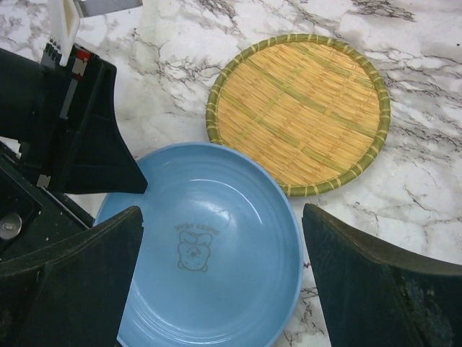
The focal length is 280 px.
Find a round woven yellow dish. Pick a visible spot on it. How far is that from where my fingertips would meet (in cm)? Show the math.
Where the fingertips would meet: at (221, 212), depth ≈ 14.9 cm
Round woven yellow dish: at (299, 103), depth ≈ 29.6 cm
Ahead = object depth - fingertip depth = 29.6 - 14.9 = 14.7 cm
Right of the fingertips ≈ 7.5 cm
Down from the fingertips ≈ -9.5 cm
Total distance = √(ahead² + right² + down²) = √(14.7² + 7.5² + (-9.5)²) = 19.0 cm
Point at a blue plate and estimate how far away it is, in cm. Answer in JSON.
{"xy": [217, 277], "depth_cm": 25.8}
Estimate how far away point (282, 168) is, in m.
0.271
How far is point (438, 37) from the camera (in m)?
0.300
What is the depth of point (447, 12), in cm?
30.6
